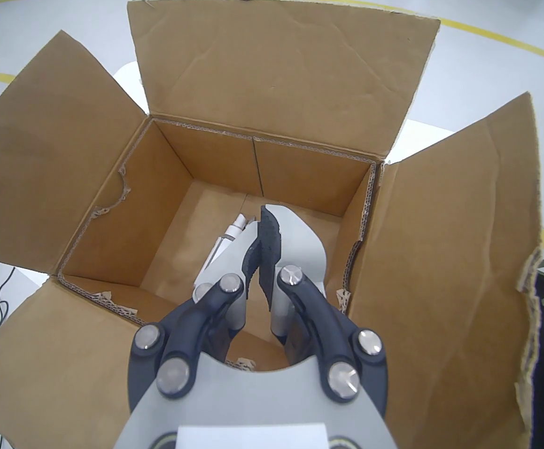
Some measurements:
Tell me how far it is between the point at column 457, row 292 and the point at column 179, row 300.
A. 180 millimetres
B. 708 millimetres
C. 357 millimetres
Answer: C. 357 millimetres
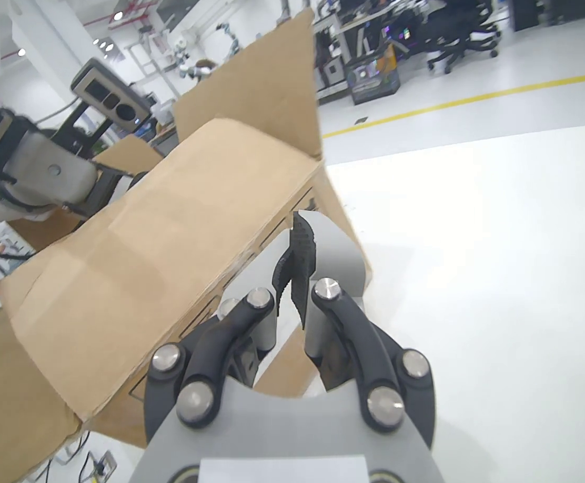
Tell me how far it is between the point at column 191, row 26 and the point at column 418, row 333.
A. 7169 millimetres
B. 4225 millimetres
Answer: A. 7169 millimetres
